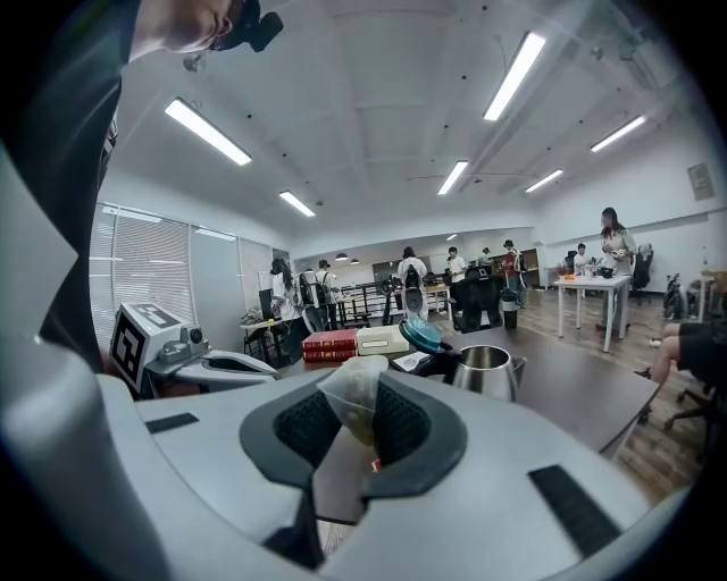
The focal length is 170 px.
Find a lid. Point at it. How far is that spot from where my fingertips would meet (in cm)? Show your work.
Where the fingertips would meet: pixel (349, 367), depth ≈ 10.7 cm
Lid: pixel (417, 331), depth ≈ 26.7 cm
Ahead = object depth - fingertip depth = 26.7 - 10.7 = 16.0 cm
Right of the fingertips ≈ 10.0 cm
Down from the fingertips ≈ 2.1 cm
Total distance = √(ahead² + right² + down²) = √(16.0² + 10.0² + 2.1²) = 19.0 cm
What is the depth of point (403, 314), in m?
4.702
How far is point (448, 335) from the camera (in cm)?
271.5
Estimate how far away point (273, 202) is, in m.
4.113
